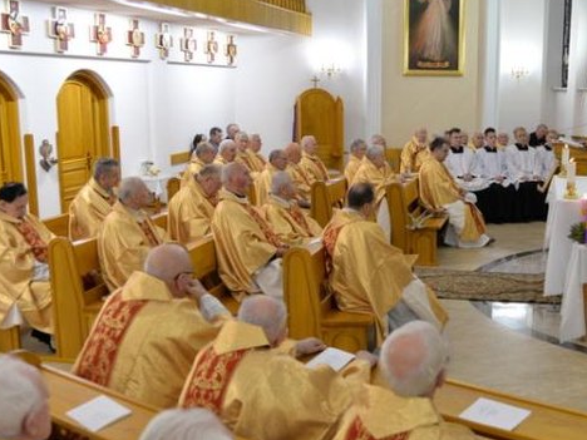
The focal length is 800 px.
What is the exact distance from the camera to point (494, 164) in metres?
12.9

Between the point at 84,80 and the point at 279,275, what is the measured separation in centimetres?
571

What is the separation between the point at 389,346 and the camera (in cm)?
253

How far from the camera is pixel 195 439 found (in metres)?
1.81

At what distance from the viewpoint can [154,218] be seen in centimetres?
757

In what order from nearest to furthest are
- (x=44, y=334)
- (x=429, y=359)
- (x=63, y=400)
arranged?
(x=429, y=359) < (x=63, y=400) < (x=44, y=334)

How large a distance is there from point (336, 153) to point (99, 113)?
5.97 m

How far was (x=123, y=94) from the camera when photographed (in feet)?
39.6

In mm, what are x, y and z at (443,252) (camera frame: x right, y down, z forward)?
(1967, 426, 10344)

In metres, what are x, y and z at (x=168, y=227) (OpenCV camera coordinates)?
(-1.17, 0.08, 7.87)

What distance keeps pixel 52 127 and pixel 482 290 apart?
18.1 ft

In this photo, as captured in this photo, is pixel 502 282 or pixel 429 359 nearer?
pixel 429 359

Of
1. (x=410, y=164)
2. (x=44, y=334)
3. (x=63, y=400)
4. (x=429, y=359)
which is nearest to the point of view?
(x=429, y=359)

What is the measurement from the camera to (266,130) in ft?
54.8

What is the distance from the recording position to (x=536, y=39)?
53.2ft

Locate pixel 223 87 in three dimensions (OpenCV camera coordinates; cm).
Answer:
(-130, -256, 1591)

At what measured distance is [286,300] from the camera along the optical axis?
5829 millimetres

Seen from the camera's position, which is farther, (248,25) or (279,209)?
(248,25)

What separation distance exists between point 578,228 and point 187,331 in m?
3.89

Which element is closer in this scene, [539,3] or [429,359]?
[429,359]

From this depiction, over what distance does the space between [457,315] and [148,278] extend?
13.1ft

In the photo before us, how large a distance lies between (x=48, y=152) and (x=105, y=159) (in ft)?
8.89

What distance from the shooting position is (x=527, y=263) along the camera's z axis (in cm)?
949
